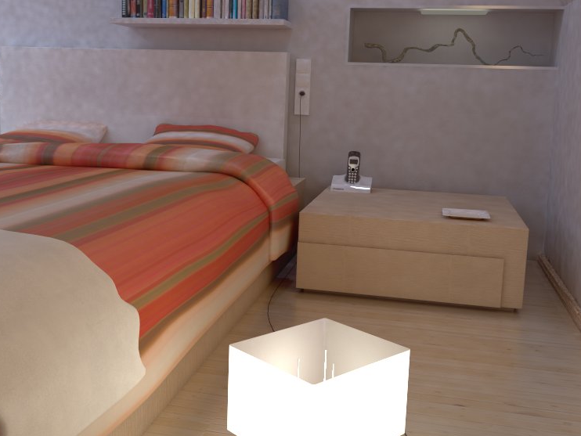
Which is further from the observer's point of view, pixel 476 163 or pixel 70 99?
pixel 70 99

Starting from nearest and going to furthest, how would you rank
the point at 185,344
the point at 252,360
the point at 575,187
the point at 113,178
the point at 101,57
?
the point at 252,360
the point at 185,344
the point at 113,178
the point at 575,187
the point at 101,57

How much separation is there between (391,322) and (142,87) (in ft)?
6.40

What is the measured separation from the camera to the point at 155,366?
1.48 meters

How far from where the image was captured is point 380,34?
12.3ft

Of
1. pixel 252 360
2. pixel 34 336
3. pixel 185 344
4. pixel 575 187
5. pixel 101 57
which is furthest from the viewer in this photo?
pixel 101 57

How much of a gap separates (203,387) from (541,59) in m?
2.64

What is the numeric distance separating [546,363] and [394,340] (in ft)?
1.53

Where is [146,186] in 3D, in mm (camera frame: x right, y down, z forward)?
(-448, -97, 2137)

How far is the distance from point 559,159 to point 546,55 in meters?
0.72

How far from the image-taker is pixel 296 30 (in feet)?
11.7

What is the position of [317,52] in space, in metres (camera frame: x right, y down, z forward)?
(0.14, -0.86, 3.55)

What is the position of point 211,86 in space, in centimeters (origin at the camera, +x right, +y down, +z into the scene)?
(-41, -69, 359)

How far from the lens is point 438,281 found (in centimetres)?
267

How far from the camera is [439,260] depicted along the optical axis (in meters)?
2.66

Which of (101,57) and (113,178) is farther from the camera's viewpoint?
(101,57)

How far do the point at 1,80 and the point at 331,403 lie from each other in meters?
3.31

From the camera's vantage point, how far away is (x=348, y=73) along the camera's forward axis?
11.6ft

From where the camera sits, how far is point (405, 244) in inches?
106

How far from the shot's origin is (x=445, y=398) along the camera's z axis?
1.91 meters

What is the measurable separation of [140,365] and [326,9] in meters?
2.56

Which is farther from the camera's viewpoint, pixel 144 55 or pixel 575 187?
pixel 144 55

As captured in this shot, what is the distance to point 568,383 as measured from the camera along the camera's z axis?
2.04 m
